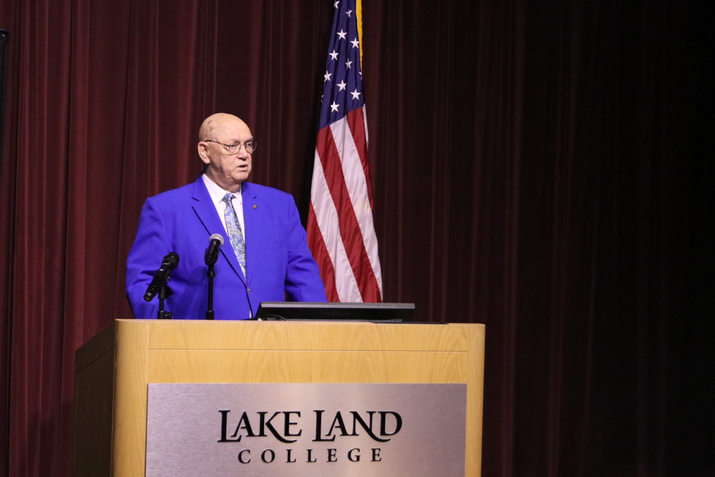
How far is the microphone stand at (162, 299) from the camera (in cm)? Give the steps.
Edge pixels: (165, 285), (164, 319)
Actual size across the view: about 9.8 cm
Size in pixels = sqrt((165 - 164)^2 + (319 - 285)^2) = 34 px
Focal length: about 1580 px
Distance from the camera = focal length * actual size / size in pixels = 1580 * 9.8 / 34 = 455.4 cm
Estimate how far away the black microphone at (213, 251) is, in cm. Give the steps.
Edge pixels: (218, 233), (208, 265)
Actual size across the view: about 10.2 cm
Size in pixels = sqrt((218 - 208)^2 + (265 - 233)^2) = 34 px
Distance from the camera = focal length * actual size / size in pixels = 1580 * 10.2 / 34 = 474.0 cm
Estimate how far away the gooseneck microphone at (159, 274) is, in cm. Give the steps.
Edge pixels: (175, 252), (148, 301)
Actual size across the view: about 15.8 cm
Size in pixels = sqrt((175 - 148)^2 + (301 - 252)^2) = 56 px
Distance from the camera = focal length * actual size / size in pixels = 1580 * 15.8 / 56 = 445.8 cm
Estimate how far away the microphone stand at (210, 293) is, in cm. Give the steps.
Edge pixels: (211, 256), (210, 319)
Actual size across the view: about 19.5 cm
Size in pixels = sqrt((211 - 210)^2 + (319 - 256)^2) = 63 px
Distance from the camera = focal length * actual size / size in pixels = 1580 * 19.5 / 63 = 489.0 cm
